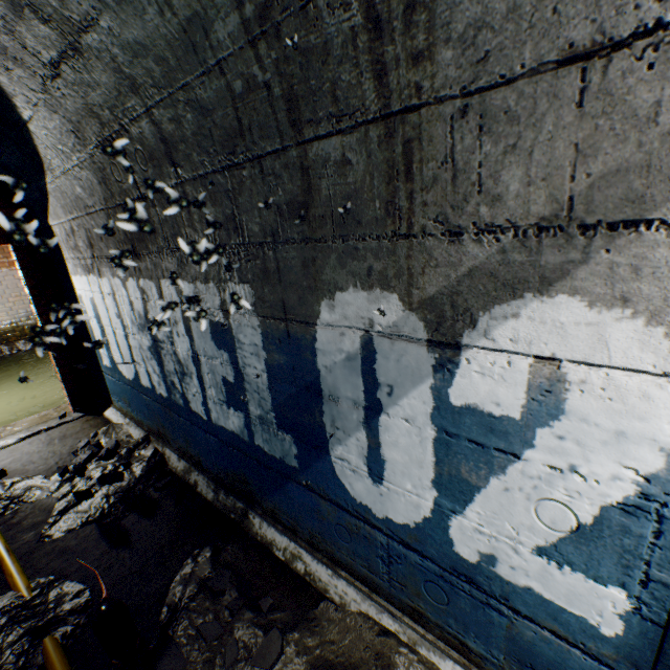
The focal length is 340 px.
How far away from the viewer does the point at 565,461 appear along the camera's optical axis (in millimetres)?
939

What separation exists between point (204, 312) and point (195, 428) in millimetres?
2389

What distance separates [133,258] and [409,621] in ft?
9.09

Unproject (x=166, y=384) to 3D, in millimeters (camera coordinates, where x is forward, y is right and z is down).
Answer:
(2752, -1380, 408)

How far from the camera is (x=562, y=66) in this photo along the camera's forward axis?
70 centimetres

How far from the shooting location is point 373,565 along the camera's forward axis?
1.67 meters

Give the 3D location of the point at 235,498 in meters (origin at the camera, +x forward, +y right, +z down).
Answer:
(2.49, -0.74, 1.22)

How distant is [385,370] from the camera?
4.11 ft

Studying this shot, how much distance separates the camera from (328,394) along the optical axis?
1.50 m

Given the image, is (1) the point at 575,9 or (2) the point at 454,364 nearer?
(1) the point at 575,9

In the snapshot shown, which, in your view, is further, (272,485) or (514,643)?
(272,485)

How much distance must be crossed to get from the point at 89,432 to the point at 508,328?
455cm

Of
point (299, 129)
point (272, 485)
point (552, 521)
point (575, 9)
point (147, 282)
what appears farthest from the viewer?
point (147, 282)

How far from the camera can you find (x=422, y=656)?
59.7 inches

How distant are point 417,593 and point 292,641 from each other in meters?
0.69

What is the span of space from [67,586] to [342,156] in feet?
9.53

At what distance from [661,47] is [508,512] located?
121cm

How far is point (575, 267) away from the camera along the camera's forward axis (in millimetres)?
796

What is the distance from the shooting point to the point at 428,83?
0.86 metres

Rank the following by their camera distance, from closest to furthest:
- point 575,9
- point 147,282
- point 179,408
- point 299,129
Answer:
point 575,9 → point 299,129 → point 147,282 → point 179,408

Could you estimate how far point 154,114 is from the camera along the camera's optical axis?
1.56m

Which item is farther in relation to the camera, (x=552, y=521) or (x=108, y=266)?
(x=108, y=266)

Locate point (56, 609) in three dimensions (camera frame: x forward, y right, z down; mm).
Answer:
(1908, -1589, 1565)
